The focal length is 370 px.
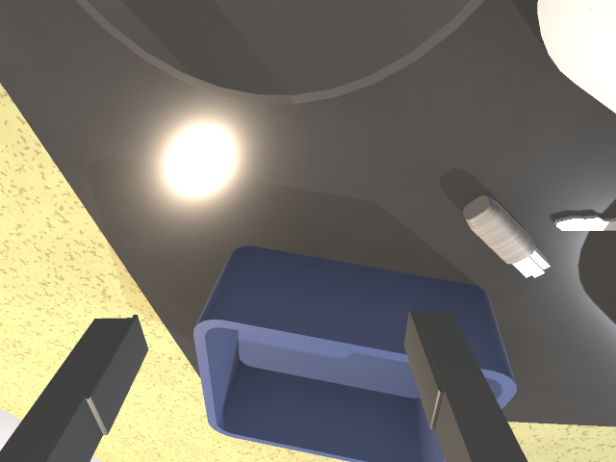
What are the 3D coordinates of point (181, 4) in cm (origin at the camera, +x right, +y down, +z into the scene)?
(-4.3, -7.8, 12.7)

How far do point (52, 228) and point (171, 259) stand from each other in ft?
0.253

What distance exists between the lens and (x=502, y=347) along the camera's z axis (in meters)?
0.176

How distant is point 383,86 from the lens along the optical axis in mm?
145

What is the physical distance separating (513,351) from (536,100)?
0.523 ft

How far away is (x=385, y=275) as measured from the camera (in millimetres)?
200

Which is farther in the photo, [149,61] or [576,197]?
[576,197]

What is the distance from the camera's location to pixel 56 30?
15.1cm

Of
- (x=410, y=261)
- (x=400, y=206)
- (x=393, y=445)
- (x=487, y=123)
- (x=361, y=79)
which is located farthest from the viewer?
(x=393, y=445)

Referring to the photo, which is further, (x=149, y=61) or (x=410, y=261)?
(x=410, y=261)

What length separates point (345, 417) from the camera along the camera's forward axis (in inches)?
10.20

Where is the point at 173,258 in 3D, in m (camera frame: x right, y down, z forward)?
(-0.082, 0.017, 0.225)

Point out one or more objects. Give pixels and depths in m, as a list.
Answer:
- plug (504, 236): 0.163 m
- bin (323, 380): 0.278 m

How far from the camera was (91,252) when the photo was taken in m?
0.236

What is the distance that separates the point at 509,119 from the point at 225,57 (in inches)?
4.37

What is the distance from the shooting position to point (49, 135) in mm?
183

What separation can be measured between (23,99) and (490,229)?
0.729ft

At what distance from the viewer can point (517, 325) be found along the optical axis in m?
0.215
